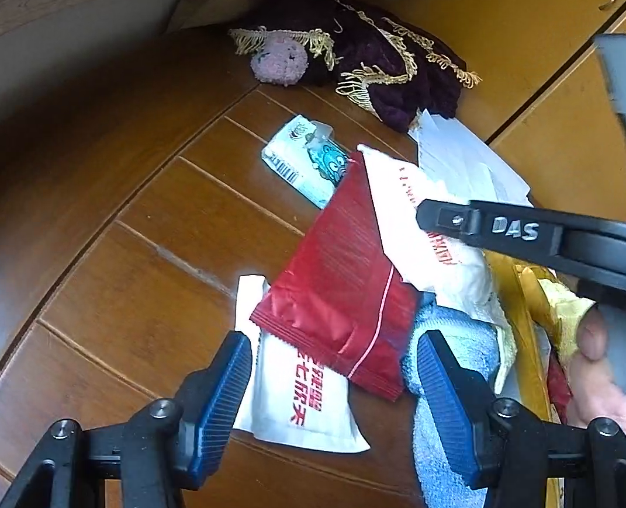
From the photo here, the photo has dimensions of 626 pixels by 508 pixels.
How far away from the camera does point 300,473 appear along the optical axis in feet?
0.448

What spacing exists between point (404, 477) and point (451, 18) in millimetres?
632

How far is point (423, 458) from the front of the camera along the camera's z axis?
6.14 inches

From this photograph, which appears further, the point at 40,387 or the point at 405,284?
the point at 405,284

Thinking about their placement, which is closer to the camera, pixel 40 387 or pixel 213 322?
pixel 40 387

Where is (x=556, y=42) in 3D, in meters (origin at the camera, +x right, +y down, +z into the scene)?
(0.419, -0.370, 0.440)

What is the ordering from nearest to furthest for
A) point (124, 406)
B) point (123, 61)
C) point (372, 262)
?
point (124, 406)
point (372, 262)
point (123, 61)

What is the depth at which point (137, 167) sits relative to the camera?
18.1 centimetres

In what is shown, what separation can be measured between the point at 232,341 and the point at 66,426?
2.27 inches

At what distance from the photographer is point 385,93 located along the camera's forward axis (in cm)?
37.7

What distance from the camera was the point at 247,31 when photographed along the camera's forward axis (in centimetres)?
30.8

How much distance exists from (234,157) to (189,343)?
12.8 cm

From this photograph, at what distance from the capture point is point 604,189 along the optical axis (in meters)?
0.585

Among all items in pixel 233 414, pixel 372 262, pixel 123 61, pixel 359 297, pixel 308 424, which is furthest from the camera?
pixel 123 61

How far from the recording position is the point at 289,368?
15.1cm

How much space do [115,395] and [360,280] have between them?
0.425 feet

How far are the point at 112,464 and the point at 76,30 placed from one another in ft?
0.819

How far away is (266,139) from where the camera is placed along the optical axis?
0.256m

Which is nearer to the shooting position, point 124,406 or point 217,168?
point 124,406

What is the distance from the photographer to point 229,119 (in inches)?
9.74

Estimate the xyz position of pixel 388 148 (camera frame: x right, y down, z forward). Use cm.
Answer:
(7.8, -11.0, 35.8)

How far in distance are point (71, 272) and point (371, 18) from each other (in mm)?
455

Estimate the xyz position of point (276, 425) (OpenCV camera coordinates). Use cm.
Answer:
(-1.6, 6.9, 13.4)
